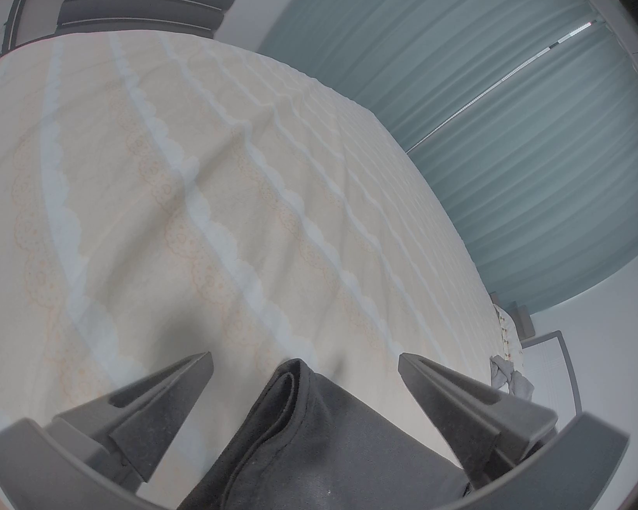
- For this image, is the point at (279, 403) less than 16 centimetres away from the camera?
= Yes.
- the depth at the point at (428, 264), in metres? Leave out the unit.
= 0.350
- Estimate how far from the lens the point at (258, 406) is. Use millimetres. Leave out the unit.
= 83
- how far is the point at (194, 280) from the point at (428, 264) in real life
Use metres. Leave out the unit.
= 0.372
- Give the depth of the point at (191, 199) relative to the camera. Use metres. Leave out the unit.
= 0.103
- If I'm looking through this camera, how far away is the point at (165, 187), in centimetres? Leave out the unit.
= 9.4
